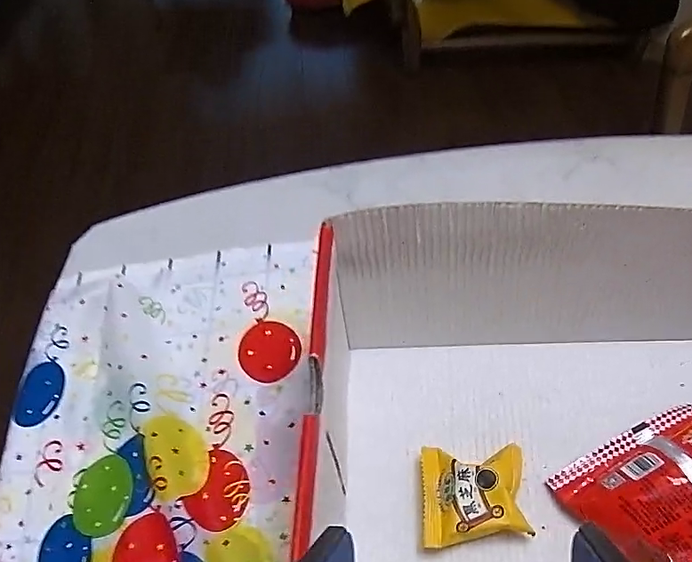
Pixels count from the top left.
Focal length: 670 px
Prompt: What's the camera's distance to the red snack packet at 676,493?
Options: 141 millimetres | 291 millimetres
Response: 291 millimetres

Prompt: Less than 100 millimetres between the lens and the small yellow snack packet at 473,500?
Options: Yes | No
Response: No

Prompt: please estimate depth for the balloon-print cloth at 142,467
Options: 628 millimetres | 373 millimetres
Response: 373 millimetres

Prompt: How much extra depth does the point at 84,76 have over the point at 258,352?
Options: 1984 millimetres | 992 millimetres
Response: 1984 millimetres

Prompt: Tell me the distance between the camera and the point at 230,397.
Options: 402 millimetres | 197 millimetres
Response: 402 millimetres

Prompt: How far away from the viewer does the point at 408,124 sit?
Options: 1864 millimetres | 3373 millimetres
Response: 1864 millimetres

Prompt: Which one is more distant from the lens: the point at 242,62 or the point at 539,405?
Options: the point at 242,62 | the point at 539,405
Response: the point at 242,62

